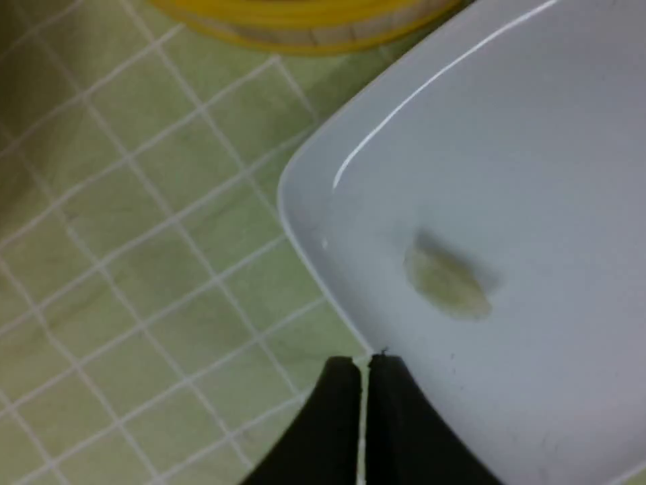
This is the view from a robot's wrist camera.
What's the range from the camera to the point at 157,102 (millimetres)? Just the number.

316

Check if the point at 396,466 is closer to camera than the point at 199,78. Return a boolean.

True

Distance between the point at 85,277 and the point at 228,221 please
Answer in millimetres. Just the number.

82

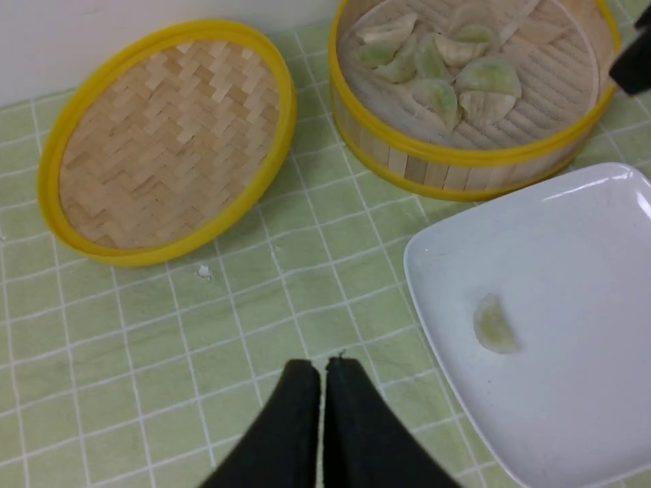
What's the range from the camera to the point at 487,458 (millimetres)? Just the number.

465

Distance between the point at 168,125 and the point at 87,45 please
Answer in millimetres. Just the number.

118

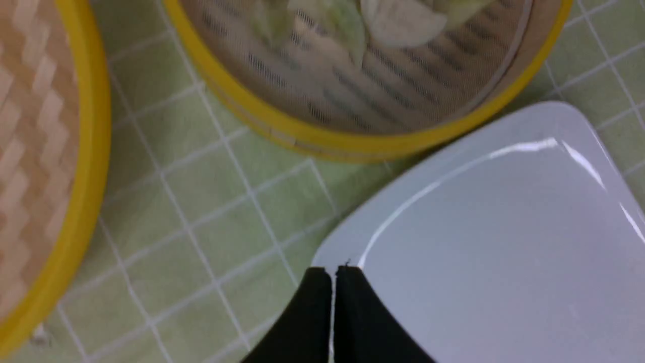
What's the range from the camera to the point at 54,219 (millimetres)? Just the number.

241

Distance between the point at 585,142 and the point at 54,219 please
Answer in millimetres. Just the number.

344

